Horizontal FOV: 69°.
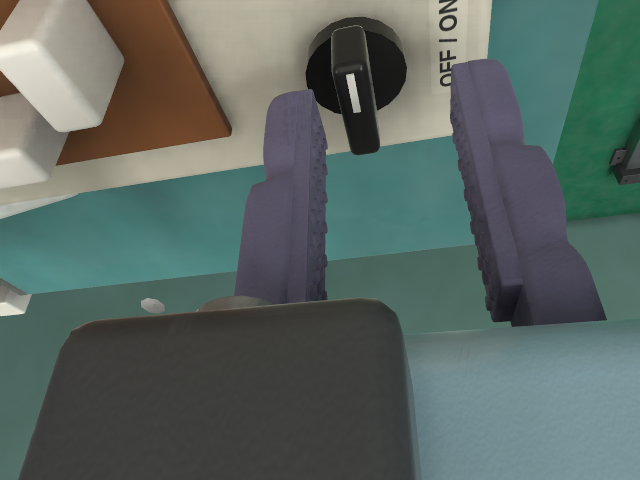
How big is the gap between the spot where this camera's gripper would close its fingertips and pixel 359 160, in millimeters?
121

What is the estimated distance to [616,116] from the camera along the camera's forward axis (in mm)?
1180

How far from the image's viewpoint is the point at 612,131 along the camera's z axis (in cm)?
122.2

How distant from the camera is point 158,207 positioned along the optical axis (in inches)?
10.50

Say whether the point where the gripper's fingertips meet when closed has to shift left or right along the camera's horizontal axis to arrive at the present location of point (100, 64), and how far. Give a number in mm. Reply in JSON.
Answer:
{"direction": "left", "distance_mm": 51}

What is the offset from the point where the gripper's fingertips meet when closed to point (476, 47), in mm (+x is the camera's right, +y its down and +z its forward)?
(40, -18, 5)

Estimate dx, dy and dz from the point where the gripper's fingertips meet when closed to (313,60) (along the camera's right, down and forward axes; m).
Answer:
(-0.002, -0.013, 0.001)

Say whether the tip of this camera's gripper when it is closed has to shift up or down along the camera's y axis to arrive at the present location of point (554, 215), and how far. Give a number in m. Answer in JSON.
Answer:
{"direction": "down", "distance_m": 0.027}

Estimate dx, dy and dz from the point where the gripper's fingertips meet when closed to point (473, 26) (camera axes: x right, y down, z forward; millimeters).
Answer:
(37, -21, 0)

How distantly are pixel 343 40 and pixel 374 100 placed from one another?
0.058ft

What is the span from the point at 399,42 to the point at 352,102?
0.074 ft

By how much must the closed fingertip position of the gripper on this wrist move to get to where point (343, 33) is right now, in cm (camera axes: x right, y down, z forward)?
(0.5, -1.6, -0.8)

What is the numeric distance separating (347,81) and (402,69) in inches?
0.91

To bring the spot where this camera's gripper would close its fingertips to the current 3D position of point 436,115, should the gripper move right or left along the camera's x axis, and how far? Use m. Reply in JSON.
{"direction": "right", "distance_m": 0.034}

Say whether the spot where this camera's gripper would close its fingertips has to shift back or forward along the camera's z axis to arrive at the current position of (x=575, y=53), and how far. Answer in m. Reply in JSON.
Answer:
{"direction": "forward", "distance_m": 0.069}

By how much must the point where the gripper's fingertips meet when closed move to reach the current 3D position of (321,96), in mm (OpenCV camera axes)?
(0, -7, 11)

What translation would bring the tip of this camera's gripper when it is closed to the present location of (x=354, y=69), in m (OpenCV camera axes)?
(0.007, -0.006, -0.014)

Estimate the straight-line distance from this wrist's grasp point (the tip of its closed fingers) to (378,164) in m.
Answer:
0.12

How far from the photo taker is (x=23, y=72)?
0.302ft

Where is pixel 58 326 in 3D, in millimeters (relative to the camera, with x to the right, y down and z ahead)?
(-1001, 331, 1785)
